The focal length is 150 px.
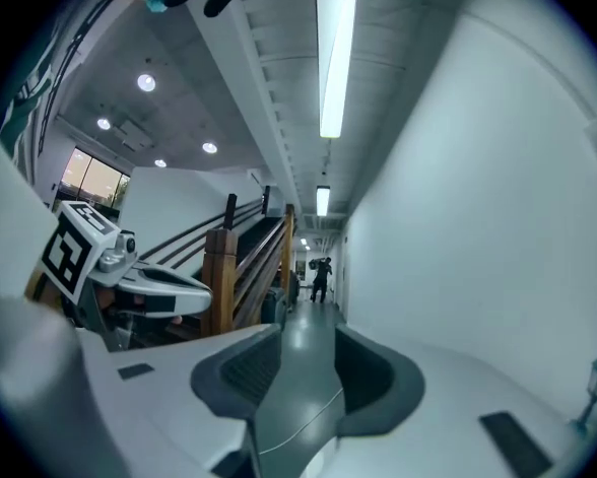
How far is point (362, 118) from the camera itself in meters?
1.263

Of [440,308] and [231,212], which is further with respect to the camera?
[231,212]

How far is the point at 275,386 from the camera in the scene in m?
1.020

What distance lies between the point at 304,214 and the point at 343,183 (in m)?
1.369

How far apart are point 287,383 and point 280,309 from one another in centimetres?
115.7

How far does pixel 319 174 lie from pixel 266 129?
119.3 centimetres

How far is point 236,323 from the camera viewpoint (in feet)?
3.695

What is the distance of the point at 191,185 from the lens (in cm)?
215.3

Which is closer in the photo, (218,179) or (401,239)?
(401,239)

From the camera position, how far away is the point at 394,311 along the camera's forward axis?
0.991 m

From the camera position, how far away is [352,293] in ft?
8.092

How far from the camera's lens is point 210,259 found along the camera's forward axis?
0.889 metres

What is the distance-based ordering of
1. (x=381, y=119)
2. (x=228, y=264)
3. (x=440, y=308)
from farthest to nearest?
1. (x=381, y=119)
2. (x=228, y=264)
3. (x=440, y=308)

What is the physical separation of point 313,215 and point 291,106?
255.3 centimetres

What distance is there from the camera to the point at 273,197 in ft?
16.896

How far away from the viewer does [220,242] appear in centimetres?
90.2

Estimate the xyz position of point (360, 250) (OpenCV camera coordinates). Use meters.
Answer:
(0.934, 0.163, 2.180)

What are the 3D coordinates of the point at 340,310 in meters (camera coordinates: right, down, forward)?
(1.047, 1.788, 3.528)

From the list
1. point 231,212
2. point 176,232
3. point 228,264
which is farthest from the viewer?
point 231,212

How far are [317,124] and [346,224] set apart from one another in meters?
2.387

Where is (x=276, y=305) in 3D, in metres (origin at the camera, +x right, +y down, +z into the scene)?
(-0.323, 0.959, 2.082)

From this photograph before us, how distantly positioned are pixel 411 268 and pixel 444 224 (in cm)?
38.4

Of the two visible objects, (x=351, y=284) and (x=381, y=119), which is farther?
(x=351, y=284)
